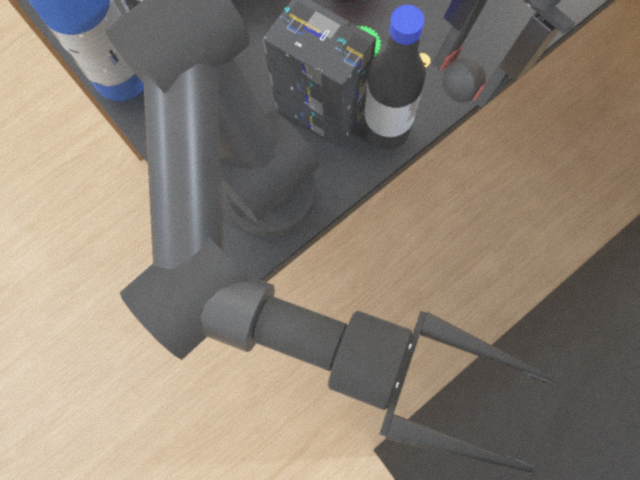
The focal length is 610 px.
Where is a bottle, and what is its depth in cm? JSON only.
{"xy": [395, 82], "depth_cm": 62.3}
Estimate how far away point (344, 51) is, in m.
0.631
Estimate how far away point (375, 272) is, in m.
1.668
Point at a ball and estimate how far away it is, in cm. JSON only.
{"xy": [463, 79], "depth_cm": 58.6}
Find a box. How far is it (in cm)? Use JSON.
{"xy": [319, 68], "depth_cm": 62.7}
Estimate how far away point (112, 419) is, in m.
1.588
